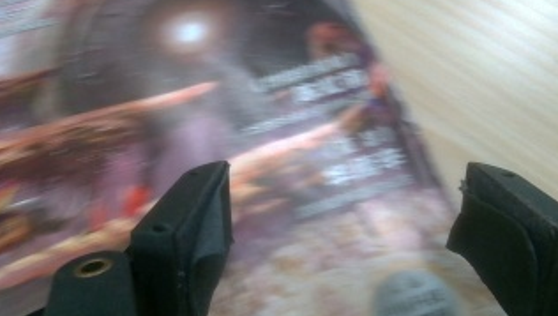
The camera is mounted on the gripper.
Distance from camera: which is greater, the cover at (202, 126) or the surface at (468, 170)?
The cover at (202, 126).
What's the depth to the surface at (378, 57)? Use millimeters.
150 mm.
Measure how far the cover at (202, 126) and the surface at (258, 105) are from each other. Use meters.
0.02 m.
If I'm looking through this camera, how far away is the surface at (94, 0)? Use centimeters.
17 cm.
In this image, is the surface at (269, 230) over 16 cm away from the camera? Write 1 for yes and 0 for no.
0
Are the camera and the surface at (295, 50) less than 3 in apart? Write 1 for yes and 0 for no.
0
